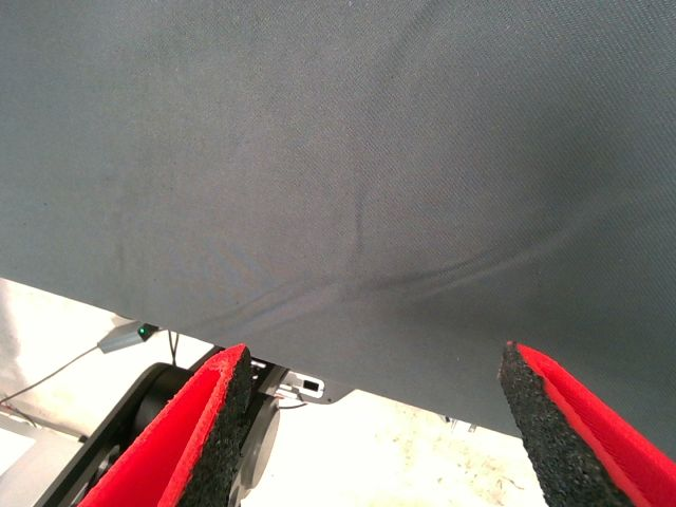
Depth to pixel (91, 56), please. In millimeters, please. About 162mm.
does pixel (97, 177) sit closer to the lens than pixel (259, 377) does Yes.
I need to know which is nearer the camera, pixel (75, 285) or pixel (335, 286). Pixel (335, 286).
From pixel (91, 56), how far is pixel (75, 285), in millimeters? About 120mm.
At what distance from the camera does pixel (401, 351) appear, in millimeters? About 192mm.
